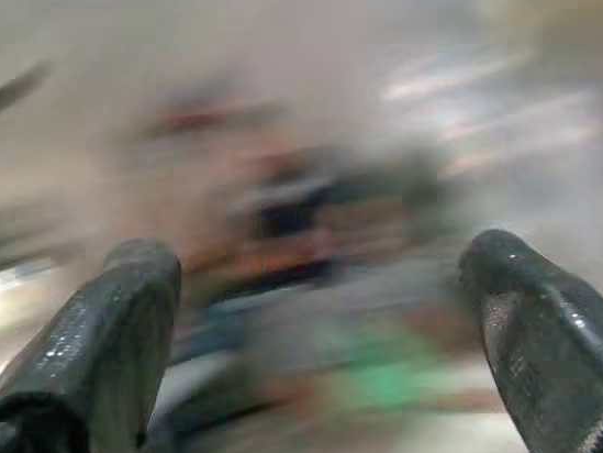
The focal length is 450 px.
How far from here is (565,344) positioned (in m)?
0.063

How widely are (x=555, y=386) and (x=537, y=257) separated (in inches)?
1.03

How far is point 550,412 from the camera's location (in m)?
0.066

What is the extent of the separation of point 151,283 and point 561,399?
0.067m

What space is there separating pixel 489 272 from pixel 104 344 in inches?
2.78

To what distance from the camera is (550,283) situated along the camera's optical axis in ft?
0.237

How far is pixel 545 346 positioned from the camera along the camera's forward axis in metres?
0.067

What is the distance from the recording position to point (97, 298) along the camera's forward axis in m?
0.068

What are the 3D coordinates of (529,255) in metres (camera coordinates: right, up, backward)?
(0.043, -0.006, -0.083)

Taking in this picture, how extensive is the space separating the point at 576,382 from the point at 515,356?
0.051 feet

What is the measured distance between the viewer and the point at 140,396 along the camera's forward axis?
0.073m

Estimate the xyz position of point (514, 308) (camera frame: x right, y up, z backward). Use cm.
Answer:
(3.7, -1.4, -7.6)

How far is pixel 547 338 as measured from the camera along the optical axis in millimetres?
67

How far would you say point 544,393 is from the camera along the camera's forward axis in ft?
0.223

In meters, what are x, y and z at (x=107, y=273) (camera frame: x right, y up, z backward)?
(-0.035, -0.008, -0.078)

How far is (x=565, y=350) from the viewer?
0.207ft
